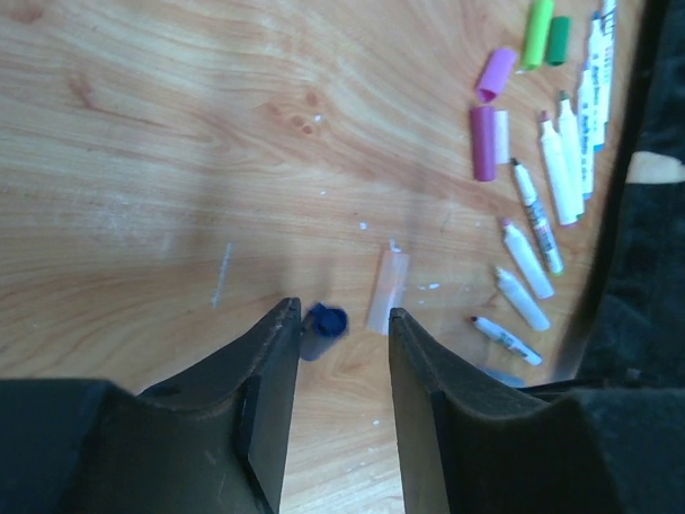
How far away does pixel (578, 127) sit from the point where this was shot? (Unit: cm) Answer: The distance from the camera to pixel (578, 127) is 35.9 cm.
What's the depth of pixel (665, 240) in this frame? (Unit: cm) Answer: From where the picture was taken, pixel (665, 240) is about 40.7 cm away.
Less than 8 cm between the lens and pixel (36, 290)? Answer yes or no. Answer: no
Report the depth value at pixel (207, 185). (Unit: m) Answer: The camera is separated from pixel (207, 185) by 0.141 m.
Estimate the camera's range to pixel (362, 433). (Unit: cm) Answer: Pixel (362, 433) lies at roughly 21.8 cm from the camera.
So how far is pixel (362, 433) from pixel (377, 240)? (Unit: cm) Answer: The straight-line distance between pixel (362, 433) and pixel (377, 240) is 9.6 cm.
